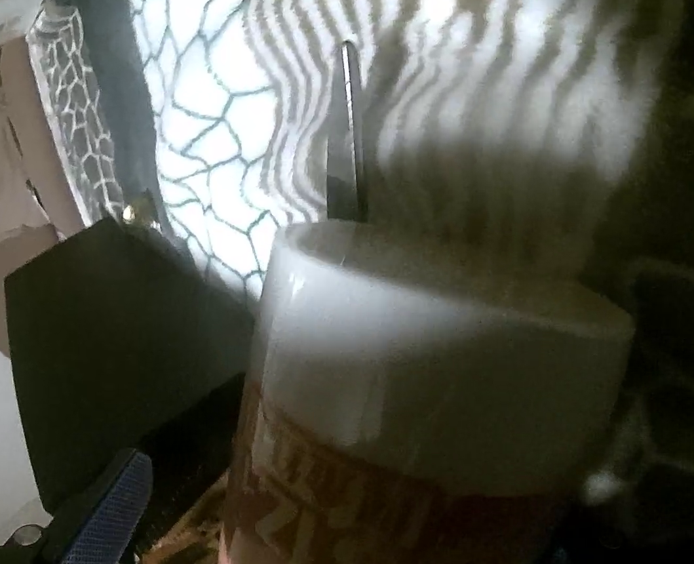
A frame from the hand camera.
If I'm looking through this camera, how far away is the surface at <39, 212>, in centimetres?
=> 109.6
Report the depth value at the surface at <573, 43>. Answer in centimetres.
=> 4.3
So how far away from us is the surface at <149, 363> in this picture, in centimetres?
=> 15.7
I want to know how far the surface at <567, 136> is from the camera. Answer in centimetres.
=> 5.1
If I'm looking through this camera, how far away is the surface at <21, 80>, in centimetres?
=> 63.1
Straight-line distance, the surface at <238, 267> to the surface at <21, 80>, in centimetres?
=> 98.5
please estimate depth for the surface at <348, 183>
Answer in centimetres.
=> 9.0
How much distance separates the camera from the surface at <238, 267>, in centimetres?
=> 16.1
